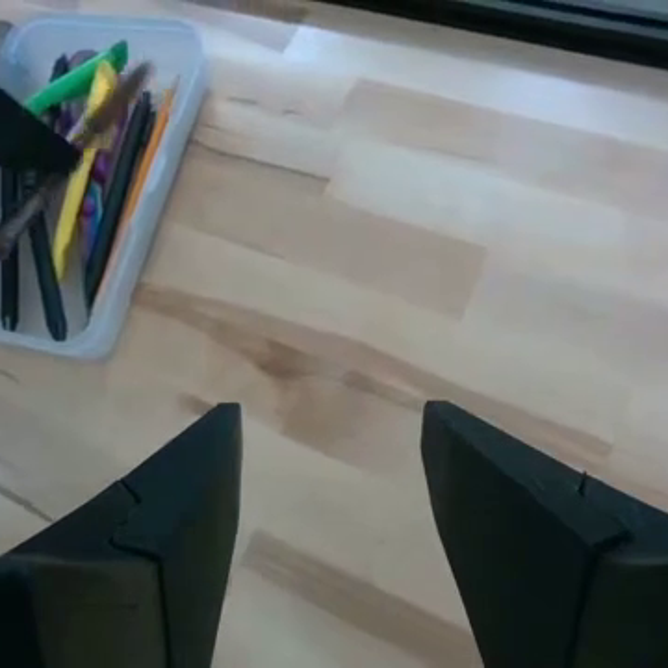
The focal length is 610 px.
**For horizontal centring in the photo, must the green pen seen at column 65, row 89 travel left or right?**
right

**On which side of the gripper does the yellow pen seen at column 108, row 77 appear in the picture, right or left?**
left

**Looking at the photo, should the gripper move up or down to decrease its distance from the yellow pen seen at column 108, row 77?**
up

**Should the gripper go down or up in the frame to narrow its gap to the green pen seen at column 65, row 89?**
up

